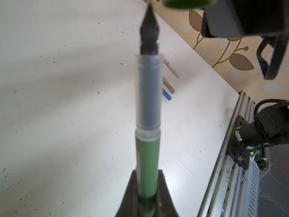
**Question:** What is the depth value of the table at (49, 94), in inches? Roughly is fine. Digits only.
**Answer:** 10

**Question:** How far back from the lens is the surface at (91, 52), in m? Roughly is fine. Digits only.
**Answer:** 0.34

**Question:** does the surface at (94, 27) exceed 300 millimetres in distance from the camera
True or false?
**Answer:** True.

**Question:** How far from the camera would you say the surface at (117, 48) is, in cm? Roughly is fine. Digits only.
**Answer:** 39

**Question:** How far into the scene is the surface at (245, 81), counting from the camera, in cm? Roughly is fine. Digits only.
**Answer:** 58

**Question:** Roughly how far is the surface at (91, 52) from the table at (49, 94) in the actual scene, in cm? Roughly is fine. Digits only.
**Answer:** 16

